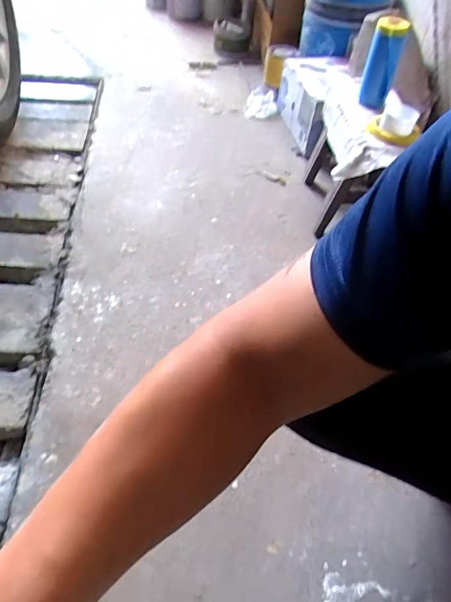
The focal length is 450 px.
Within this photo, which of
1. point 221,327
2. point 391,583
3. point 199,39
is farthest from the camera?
point 199,39

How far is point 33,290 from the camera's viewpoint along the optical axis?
921mm

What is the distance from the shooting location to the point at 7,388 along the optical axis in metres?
0.761

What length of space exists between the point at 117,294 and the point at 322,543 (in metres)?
0.555

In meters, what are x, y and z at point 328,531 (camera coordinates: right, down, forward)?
(0.143, 0.319, 0.620)

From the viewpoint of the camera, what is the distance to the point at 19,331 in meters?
0.845

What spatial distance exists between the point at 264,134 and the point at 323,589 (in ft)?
4.011

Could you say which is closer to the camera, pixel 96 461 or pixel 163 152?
pixel 96 461

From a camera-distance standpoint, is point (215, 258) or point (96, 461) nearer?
point (96, 461)

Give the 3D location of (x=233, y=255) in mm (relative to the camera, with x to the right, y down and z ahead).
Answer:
(17, -101, 984)

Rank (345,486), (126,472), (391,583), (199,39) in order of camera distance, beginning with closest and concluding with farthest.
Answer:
1. (126,472)
2. (391,583)
3. (345,486)
4. (199,39)

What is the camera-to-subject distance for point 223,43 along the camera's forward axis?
6.294ft

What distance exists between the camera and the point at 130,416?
10.77 inches

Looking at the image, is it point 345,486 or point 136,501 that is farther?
point 345,486

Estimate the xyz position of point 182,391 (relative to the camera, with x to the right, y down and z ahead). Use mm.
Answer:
(-26, 56, 274)

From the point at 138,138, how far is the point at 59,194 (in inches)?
12.43

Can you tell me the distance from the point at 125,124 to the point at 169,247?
613 mm

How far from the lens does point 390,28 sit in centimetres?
88.7

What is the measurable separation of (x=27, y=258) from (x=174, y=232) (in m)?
0.322

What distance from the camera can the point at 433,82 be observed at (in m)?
1.230

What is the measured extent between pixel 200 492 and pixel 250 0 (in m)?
1.907

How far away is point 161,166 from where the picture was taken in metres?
1.200

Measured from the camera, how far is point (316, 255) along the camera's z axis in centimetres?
27.7
